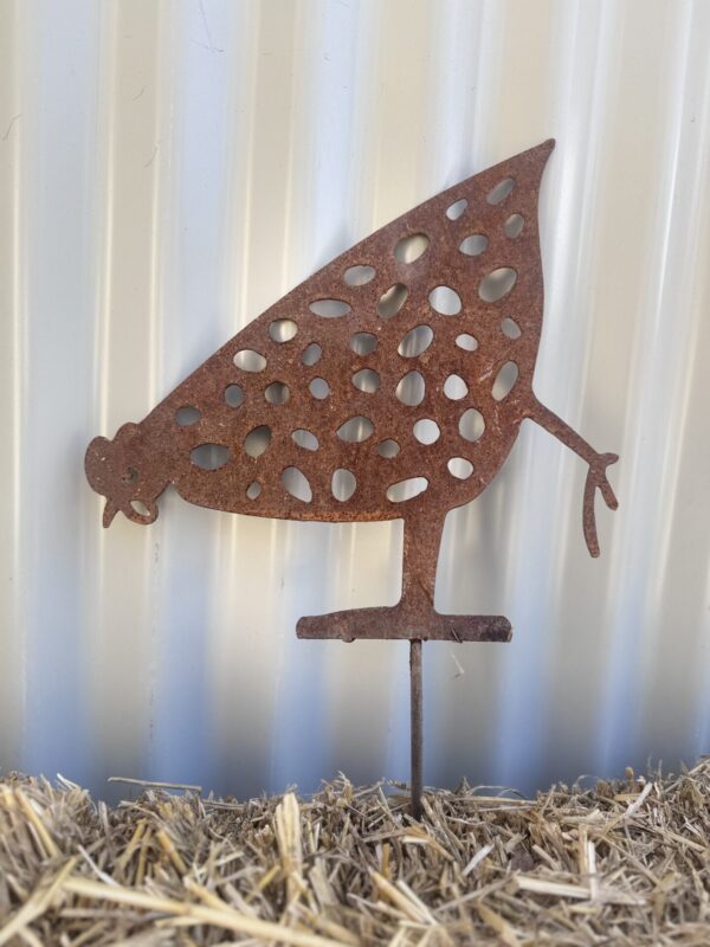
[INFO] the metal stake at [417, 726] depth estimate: 51 cm
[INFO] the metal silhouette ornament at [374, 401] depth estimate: 50 cm
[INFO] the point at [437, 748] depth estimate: 58 cm
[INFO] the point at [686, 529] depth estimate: 58 cm
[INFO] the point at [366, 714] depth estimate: 57 cm
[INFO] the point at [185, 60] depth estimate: 51 cm
